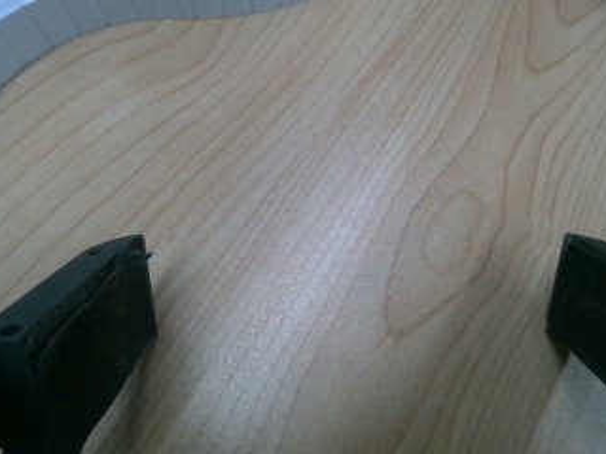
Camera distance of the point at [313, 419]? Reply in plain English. Seen from the camera, the point at [313, 419] lies at a depth of 3 in.
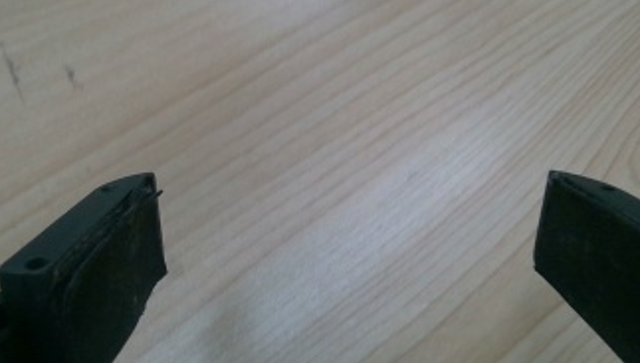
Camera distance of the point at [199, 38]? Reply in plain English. Seen from the camera, the point at [199, 38] lies at a depth of 7 in.
